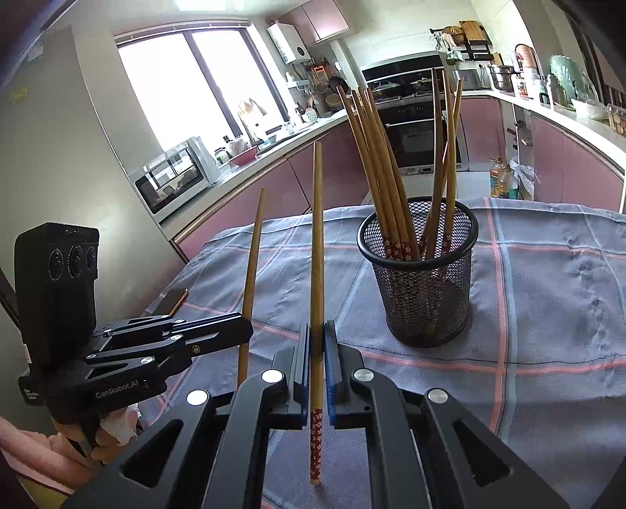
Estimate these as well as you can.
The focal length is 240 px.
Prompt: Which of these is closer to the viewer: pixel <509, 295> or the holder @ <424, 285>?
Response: The holder @ <424, 285>

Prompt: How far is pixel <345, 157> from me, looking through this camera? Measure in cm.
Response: 164.3 cm

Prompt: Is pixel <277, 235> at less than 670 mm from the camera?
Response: Yes

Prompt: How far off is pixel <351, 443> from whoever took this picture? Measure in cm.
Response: 14.2 cm

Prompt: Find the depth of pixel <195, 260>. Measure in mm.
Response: 523 mm

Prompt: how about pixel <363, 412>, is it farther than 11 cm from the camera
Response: No

